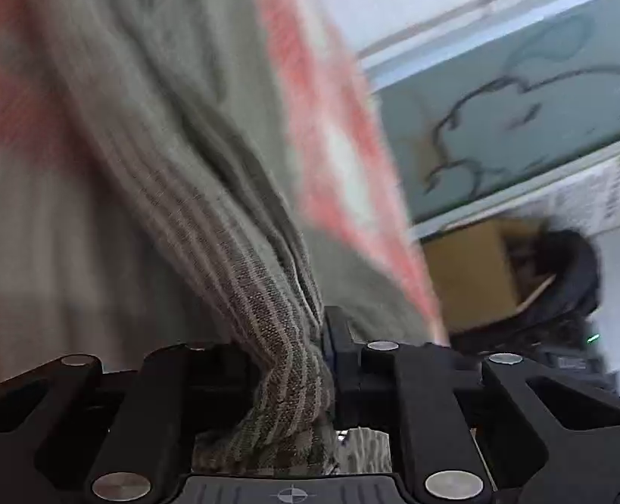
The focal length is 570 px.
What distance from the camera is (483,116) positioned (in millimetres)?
1157

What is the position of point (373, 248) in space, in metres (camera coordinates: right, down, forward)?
(0.058, -0.003, 0.512)

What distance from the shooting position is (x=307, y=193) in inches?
15.70

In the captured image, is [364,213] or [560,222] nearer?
[364,213]

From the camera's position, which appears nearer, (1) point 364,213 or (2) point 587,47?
(1) point 364,213

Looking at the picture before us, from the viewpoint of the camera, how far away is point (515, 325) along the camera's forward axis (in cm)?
166.8

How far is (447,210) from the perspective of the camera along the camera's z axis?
1609 millimetres

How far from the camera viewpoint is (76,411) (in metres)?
0.076

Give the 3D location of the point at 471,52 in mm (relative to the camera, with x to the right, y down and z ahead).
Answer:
(293, -350, 937)

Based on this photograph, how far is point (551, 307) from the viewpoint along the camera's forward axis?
1.646 m

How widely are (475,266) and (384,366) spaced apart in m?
1.642

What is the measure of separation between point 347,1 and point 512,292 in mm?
1159

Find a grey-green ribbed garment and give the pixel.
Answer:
(129, 37)

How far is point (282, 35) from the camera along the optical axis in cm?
48.2

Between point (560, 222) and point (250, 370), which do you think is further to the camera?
point (560, 222)

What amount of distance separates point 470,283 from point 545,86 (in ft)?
2.385

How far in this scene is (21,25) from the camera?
0.163 m
